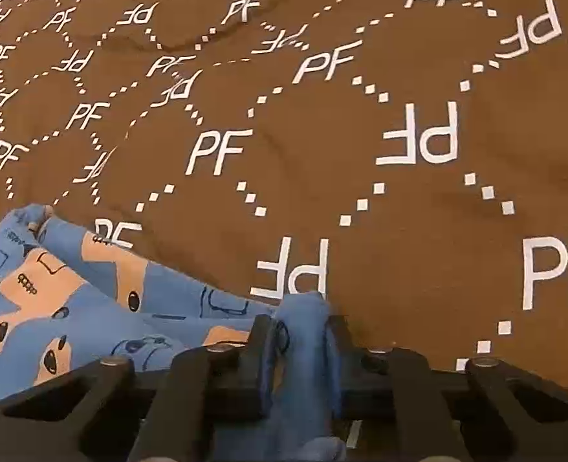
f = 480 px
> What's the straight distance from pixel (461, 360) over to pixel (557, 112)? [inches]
3.7 inches
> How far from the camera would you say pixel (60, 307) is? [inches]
6.3 inches
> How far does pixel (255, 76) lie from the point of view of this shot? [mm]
251 millimeters
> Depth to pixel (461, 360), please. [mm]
141 millimeters
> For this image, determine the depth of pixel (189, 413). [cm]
7.2 centimeters
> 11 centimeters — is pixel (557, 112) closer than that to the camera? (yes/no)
no
